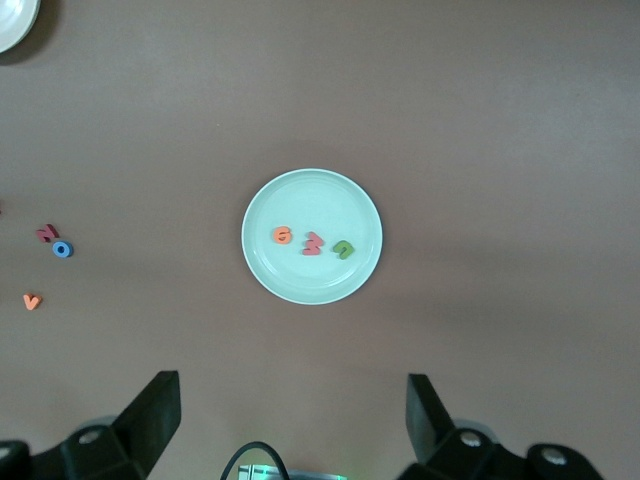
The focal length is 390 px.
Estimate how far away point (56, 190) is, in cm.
56.2
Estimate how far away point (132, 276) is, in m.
0.594
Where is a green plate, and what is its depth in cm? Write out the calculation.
Pixel: (300, 278)
Edges: (241, 236), (382, 236)
Apparent size = 382 - 241 = 141 px
Physical size: about 19.9 cm
Depth = focal length * physical size / apparent size = 390 * 19.9 / 141 = 55.0 cm
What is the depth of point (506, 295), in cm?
58.9
